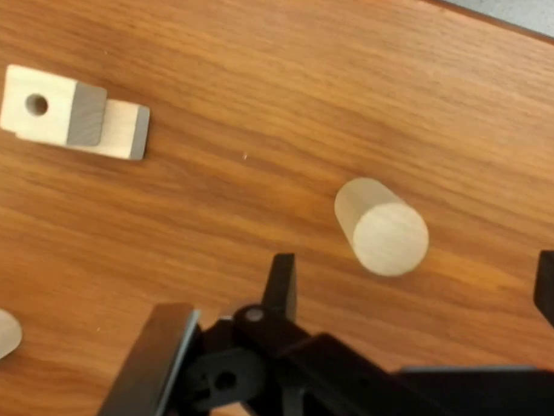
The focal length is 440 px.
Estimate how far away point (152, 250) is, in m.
0.26
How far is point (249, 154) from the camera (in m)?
0.25
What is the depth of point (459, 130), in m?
0.24
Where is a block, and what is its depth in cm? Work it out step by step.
Pixel: (54, 107)
Endpoints: (45, 142), (60, 76)
Apparent size = sqrt((60 - 45)^2 + (142 - 76)^2) = 68 px
Physical size: about 3.1 cm
Distance = focal length * physical size / apparent size = 440 * 3.1 / 68 = 20.1 cm
